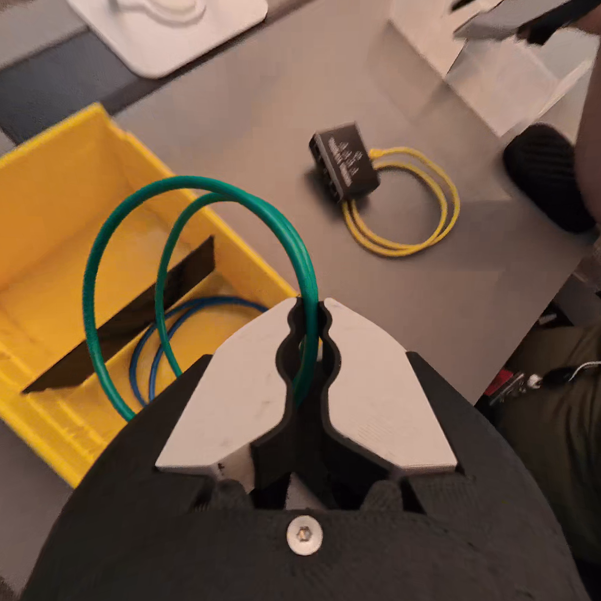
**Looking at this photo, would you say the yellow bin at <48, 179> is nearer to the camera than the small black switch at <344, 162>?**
yep

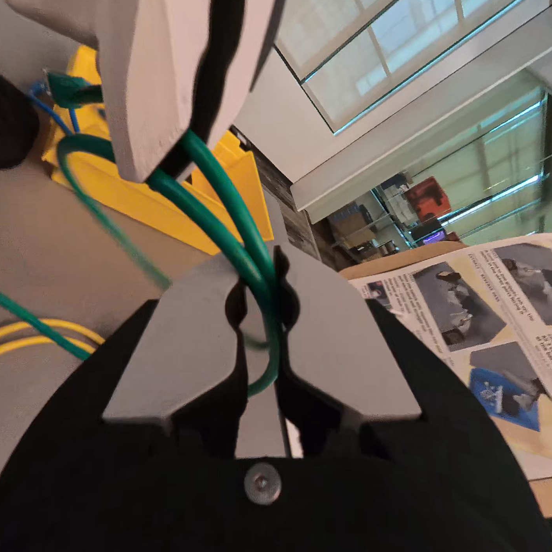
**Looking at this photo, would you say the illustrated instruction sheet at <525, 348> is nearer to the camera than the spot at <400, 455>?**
nope

